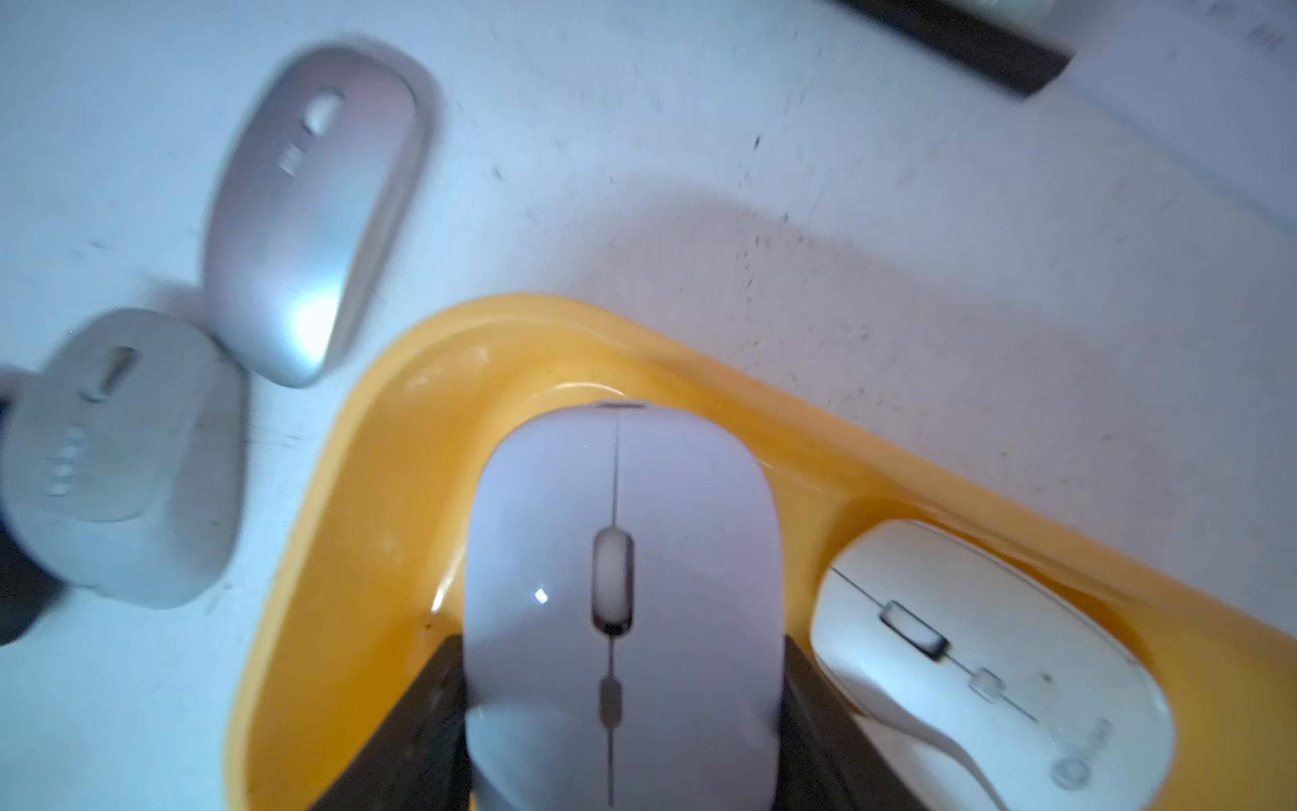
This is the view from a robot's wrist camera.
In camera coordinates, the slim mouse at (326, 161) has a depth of 149 mm.
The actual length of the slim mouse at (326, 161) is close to 114 mm.
